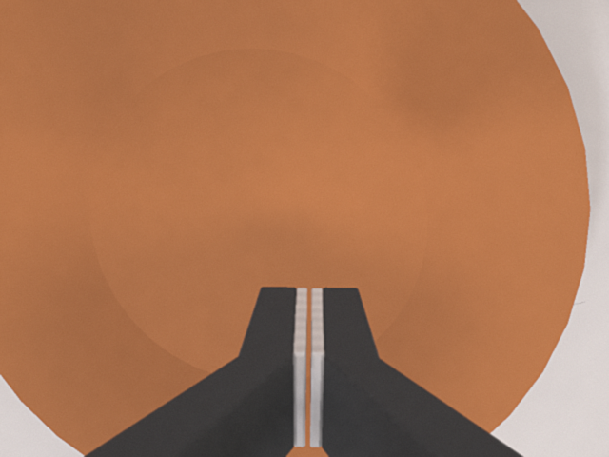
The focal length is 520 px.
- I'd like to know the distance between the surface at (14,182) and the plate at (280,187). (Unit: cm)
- 8.5 cm.
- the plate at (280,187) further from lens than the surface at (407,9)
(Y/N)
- Y.
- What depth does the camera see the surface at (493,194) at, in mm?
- 155 mm.
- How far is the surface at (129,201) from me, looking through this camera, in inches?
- 6.8 in.
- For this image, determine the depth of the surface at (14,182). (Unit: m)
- 0.167 m.
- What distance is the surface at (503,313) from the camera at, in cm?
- 16.0 cm.
